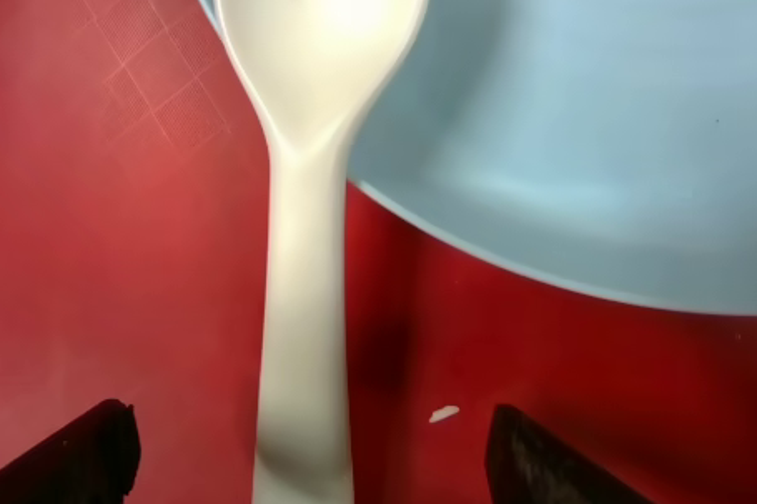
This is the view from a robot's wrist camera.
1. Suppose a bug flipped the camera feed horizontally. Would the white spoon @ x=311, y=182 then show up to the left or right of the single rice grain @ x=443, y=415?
right
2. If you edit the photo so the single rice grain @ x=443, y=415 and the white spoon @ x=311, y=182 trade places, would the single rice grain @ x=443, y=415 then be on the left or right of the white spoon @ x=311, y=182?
left
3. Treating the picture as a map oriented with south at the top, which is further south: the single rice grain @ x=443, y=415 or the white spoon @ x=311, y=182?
the white spoon
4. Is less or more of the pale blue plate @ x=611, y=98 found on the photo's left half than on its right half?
less
